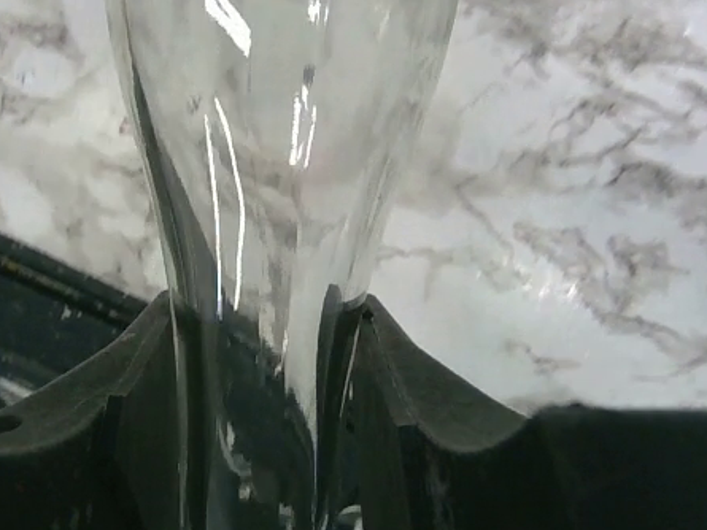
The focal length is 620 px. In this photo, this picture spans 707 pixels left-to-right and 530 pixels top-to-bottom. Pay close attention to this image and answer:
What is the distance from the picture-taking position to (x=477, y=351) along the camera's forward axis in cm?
31.0

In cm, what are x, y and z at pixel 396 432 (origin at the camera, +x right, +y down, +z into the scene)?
(0.5, 1.9, 7.3)

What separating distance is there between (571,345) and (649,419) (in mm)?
283

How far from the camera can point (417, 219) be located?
29.4 centimetres

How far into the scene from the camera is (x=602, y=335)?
30.0 cm

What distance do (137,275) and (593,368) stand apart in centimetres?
23.1

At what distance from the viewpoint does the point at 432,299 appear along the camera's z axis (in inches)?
12.02

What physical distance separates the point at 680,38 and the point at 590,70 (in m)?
0.036

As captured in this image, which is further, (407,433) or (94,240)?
(94,240)

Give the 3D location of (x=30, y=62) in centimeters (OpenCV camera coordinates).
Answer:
(-16.2, -10.1, 29.3)

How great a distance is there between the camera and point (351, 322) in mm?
133

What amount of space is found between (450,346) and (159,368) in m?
0.226

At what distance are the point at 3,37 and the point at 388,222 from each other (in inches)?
8.39

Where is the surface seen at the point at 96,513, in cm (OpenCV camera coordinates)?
(-2.8, 2.7, 6.6)

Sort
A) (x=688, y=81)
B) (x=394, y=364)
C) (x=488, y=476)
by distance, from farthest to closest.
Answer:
(x=688, y=81) > (x=394, y=364) > (x=488, y=476)

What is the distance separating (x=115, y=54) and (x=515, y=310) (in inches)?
8.96

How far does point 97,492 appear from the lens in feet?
0.219

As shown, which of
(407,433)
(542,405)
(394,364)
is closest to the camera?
(407,433)

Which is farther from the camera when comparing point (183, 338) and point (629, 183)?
point (629, 183)

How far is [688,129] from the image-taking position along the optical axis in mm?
267

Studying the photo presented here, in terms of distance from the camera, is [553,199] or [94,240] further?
[94,240]

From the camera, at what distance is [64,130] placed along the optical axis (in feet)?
0.992

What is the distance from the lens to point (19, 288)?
33.4cm
